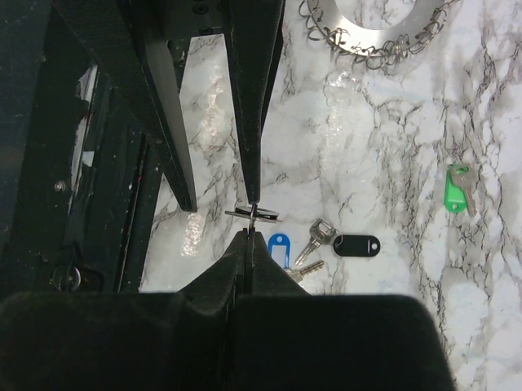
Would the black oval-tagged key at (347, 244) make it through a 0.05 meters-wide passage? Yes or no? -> Yes.
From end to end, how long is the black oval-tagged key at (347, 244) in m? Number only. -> 0.050
